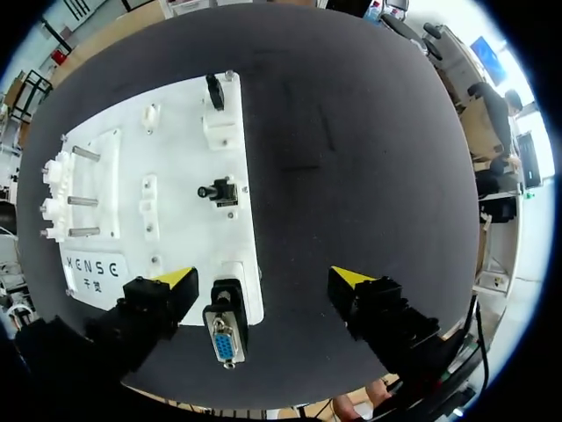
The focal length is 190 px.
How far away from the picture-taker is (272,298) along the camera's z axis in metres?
0.159

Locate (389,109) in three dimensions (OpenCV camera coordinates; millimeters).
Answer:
(155, -125, 182)

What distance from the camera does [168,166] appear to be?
15.0 cm

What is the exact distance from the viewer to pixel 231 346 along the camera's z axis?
64 mm

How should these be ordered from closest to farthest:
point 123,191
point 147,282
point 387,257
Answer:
point 147,282 < point 123,191 < point 387,257

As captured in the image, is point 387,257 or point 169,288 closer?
point 169,288

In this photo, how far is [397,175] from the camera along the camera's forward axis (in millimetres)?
178

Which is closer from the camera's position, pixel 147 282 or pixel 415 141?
pixel 147 282

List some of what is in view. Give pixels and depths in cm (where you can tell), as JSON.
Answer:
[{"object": "pegs", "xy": [83, 201]}, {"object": "mid connector", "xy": [220, 190]}, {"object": "board", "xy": [189, 158], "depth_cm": 15.2}, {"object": "plug", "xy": [224, 330], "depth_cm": 6.8}, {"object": "white block", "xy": [230, 270]}]

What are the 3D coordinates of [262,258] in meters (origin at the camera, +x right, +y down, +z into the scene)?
(-0.007, 0.047, 0.161)

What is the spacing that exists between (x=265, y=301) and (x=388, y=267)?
0.140 meters

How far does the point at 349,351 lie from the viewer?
6.41 inches

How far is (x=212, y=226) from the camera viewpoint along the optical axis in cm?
15.1

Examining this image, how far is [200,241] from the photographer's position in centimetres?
14.9

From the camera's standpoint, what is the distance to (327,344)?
0.161 metres

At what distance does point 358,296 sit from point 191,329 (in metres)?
0.169

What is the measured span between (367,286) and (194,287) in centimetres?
9.5

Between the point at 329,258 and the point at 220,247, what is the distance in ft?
0.329
